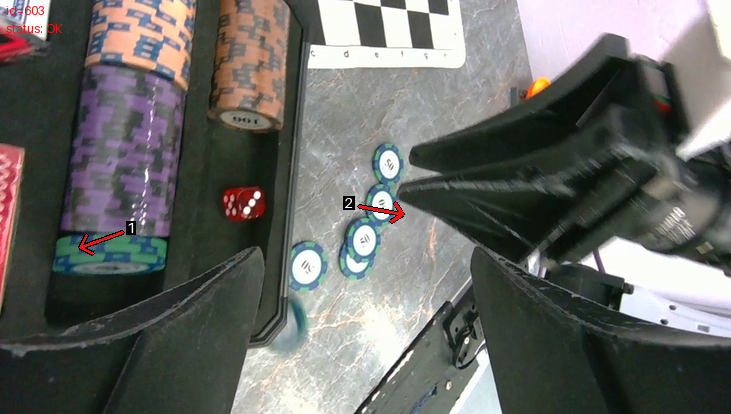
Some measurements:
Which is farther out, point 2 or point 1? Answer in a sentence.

Of point 2 and point 1, the one sitting further away is point 2.

